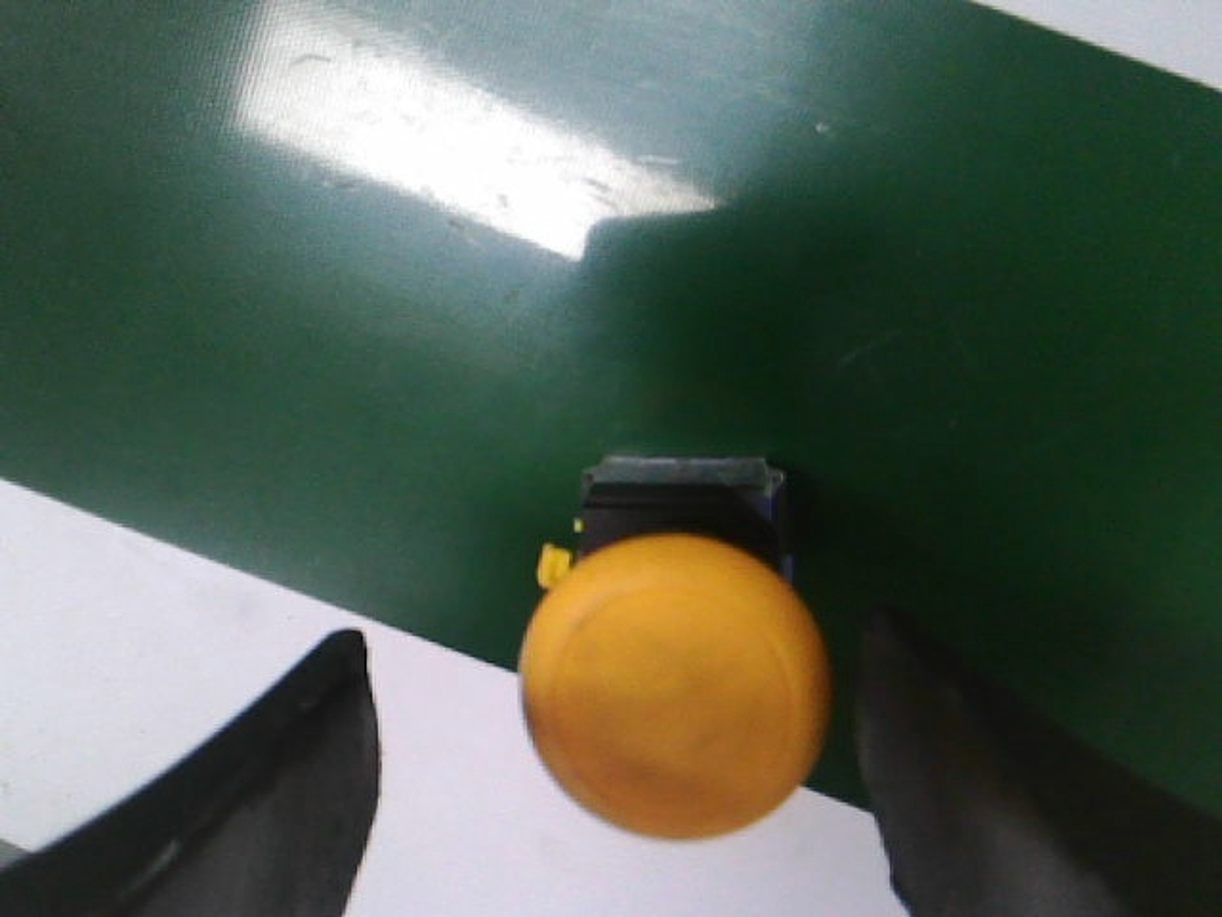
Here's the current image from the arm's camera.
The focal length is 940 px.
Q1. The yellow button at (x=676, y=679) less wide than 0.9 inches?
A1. No

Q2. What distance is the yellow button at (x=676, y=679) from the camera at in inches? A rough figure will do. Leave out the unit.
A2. 4

